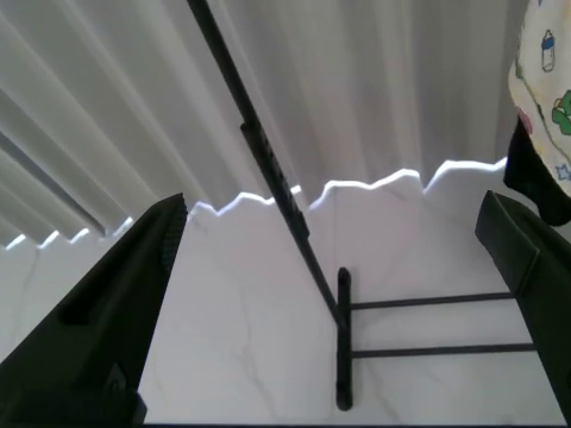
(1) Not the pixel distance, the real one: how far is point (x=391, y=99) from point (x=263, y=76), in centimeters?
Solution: 41.8 centimeters.
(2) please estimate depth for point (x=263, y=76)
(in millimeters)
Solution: 1164 millimeters.
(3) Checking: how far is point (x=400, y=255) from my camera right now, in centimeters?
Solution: 120.8 centimeters.
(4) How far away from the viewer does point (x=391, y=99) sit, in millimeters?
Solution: 1235 millimeters.
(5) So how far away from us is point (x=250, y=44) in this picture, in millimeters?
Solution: 1082 millimeters.
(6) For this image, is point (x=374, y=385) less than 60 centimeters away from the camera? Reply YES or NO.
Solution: NO.
